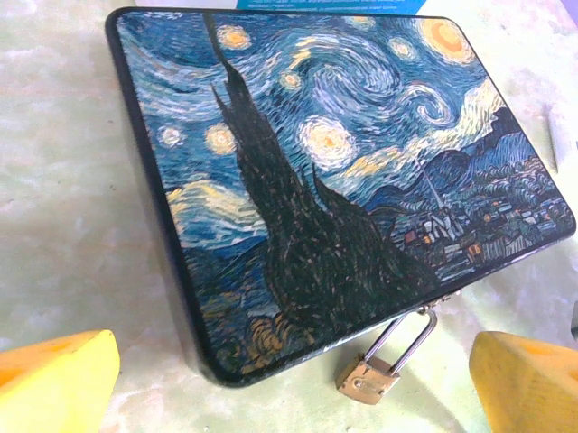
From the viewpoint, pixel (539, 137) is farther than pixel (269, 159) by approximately 23.7 cm.
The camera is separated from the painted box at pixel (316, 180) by 16.8 cm.
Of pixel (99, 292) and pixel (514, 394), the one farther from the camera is pixel (99, 292).
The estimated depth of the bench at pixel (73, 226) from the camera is 20.3 cm.
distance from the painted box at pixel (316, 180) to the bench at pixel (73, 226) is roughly 14.4 cm
